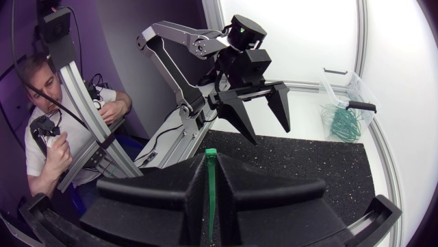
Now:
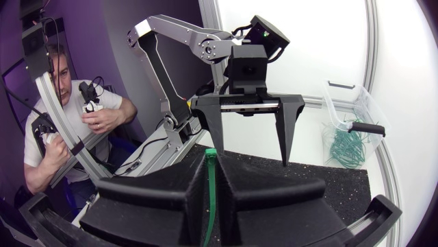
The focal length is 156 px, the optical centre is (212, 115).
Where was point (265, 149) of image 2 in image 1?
[275, 129]
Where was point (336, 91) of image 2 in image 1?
[331, 77]
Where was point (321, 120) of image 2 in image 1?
[319, 103]
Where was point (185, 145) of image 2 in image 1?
[200, 132]
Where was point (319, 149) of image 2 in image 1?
[320, 127]
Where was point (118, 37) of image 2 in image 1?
[114, 36]
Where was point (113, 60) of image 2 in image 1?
[109, 56]
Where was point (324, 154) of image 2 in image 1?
[324, 131]
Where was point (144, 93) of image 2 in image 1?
[141, 88]
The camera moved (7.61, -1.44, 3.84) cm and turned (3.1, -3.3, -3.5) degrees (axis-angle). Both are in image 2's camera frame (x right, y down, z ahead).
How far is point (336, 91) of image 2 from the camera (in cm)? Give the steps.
In image 1: (331, 77)
Lens distortion: too large to triangulate
Depth: about 53.9 cm
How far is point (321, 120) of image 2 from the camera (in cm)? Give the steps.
In image 1: (319, 103)
Lens distortion: too large to triangulate
Depth: about 51.9 cm
